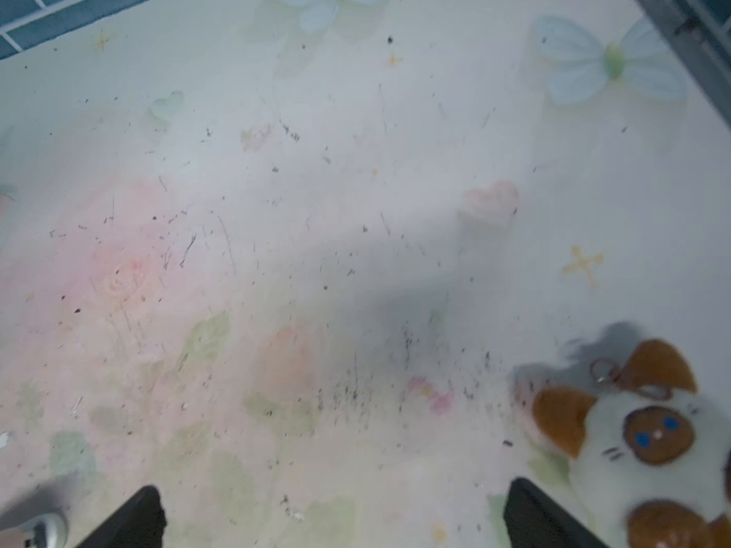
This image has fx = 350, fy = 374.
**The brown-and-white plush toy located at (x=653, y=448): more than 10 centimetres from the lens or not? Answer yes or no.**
yes

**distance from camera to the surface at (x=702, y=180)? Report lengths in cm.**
about 25.4 centimetres

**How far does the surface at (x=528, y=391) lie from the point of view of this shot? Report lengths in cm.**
about 21.5 centimetres

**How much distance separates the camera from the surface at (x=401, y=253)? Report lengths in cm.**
about 25.2 centimetres

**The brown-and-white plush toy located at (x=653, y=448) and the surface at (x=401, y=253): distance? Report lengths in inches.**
about 6.3 inches

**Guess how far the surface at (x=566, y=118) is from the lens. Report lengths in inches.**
about 11.0 inches

